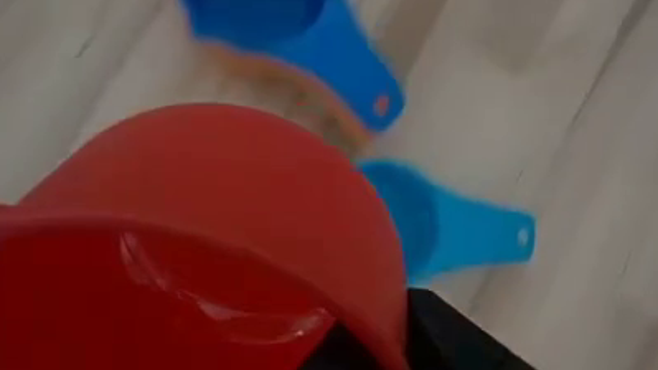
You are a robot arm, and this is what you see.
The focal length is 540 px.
1. How far back from the lens is the spot at (484, 70)?
A) 35 cm
B) 18 cm
A) 35 cm
2. Report the depth value at the spot at (436, 23).
A) 35 cm
B) 16 cm
A) 35 cm
3. the depth at the spot at (22, 58)?
A) 51 cm
B) 30 cm
B) 30 cm
4. Give me the direct distance from the spot at (548, 227) to the spot at (22, 58).
A) 33 cm
B) 62 cm
C) 116 cm
A) 33 cm
5. What distance separates the spot at (393, 18) from the camera?
A) 69 cm
B) 141 cm
C) 285 cm
D) 34 cm
D) 34 cm
6. Could you tell me how far apart the spot at (393, 18) and the spot at (484, 70) really are?
A) 4 cm
B) 7 cm
B) 7 cm
7. Give me the depth of the spot at (523, 40).
A) 138 cm
B) 70 cm
C) 36 cm
C) 36 cm
